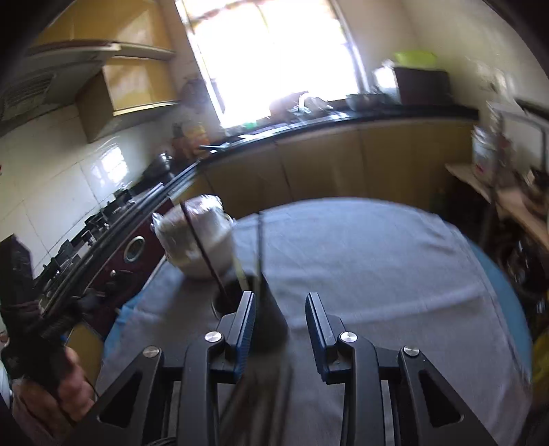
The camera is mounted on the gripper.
Query: Find which of the point at [329, 145] and the point at [288, 360] lies farther from the camera.
Result: Looks like the point at [329, 145].
Query: The point at [385, 308] is how far from the camera?
Result: The point at [385, 308] sits about 283 mm away.
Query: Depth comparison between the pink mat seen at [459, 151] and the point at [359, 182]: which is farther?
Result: This photo doesn't show any pink mat.
